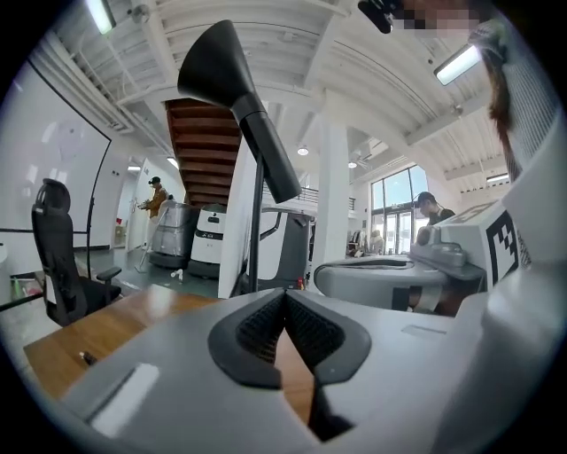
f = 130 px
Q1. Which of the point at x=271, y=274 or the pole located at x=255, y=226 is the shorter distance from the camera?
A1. The pole located at x=255, y=226.

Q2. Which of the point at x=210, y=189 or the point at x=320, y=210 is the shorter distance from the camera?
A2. The point at x=320, y=210.

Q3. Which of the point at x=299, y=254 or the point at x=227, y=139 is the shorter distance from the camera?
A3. The point at x=299, y=254.

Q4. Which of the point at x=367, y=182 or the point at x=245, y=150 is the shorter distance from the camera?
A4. The point at x=245, y=150.

